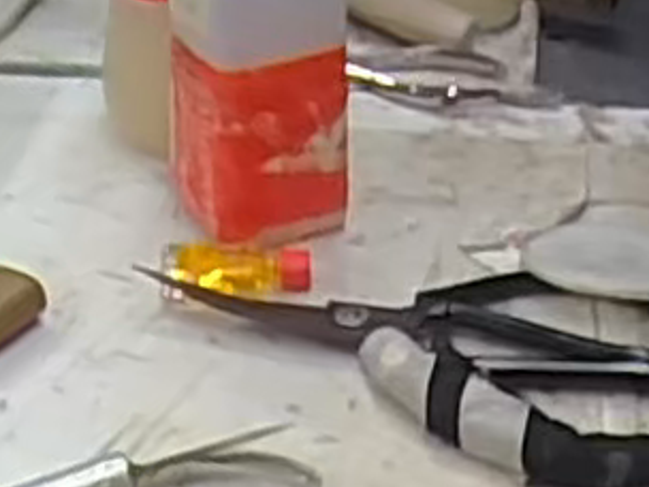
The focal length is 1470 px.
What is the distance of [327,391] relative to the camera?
474 mm

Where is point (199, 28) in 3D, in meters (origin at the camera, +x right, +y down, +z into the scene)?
(-0.043, -0.073, 0.498)

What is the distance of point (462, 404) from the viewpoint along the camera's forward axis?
1.466 ft

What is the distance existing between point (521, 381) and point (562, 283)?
0.05 meters

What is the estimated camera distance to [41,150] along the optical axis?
59.0cm

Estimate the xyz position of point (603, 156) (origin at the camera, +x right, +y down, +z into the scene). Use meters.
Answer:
(0.112, -0.035, 0.593)

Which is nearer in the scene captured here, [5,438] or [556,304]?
[5,438]

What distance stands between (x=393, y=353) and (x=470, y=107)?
184 mm

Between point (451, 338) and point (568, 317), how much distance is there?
4.8 centimetres

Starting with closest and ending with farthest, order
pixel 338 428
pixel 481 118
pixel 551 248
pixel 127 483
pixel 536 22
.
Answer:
pixel 127 483, pixel 338 428, pixel 551 248, pixel 481 118, pixel 536 22

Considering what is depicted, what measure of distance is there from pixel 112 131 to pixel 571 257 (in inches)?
7.80

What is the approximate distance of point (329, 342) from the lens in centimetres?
49.1

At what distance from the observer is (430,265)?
0.53 m

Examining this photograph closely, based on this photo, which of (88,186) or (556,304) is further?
(88,186)

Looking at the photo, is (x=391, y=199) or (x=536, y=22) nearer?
(x=391, y=199)

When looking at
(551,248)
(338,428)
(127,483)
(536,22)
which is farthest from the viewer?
(536,22)

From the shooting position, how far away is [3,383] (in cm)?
47.6

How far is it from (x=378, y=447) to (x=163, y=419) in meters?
0.07

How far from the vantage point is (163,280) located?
503 mm

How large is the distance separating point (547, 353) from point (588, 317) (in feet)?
0.09

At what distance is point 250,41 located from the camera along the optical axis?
50.1cm

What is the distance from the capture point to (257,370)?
0.48 m

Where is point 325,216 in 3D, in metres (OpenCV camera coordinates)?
(0.000, -0.010, 0.538)
